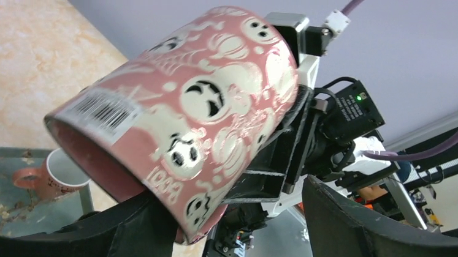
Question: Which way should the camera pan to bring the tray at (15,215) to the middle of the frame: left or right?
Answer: left

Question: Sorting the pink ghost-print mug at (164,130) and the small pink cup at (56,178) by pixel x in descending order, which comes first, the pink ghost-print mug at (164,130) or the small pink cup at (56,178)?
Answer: the pink ghost-print mug

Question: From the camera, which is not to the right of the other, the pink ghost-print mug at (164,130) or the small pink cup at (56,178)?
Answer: the small pink cup

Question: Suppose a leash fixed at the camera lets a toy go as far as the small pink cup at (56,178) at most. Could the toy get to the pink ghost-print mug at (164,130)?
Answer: yes

